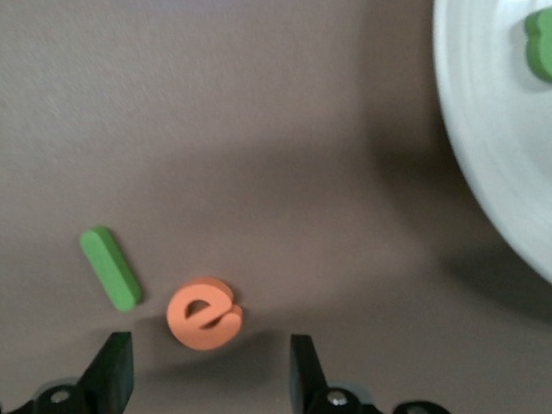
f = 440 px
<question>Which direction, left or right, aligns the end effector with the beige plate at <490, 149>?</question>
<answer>right</answer>
